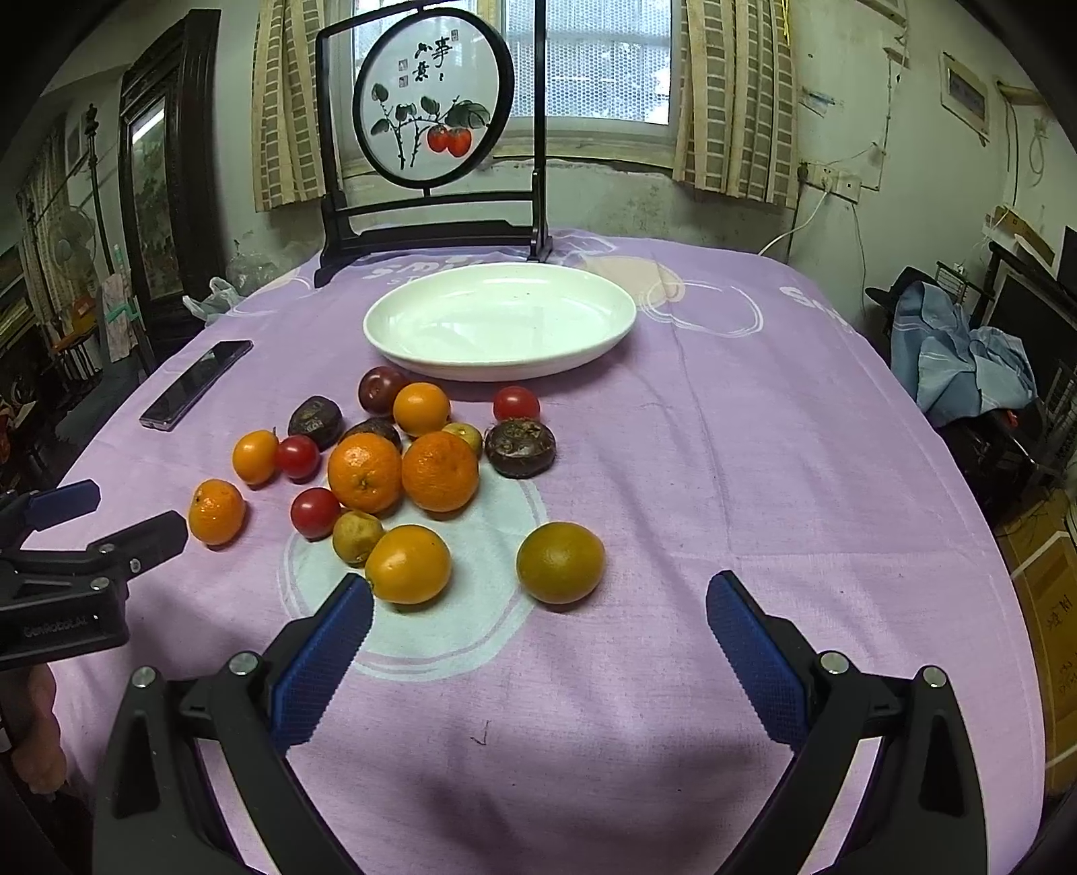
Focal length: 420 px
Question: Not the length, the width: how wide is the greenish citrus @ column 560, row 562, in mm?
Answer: That'd be about 40mm.

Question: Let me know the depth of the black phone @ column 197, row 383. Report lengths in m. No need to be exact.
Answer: About 0.34m from the camera.

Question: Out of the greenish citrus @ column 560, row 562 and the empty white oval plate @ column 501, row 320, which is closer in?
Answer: Should be the greenish citrus.

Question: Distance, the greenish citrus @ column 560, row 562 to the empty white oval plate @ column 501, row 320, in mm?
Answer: Close to 300mm.

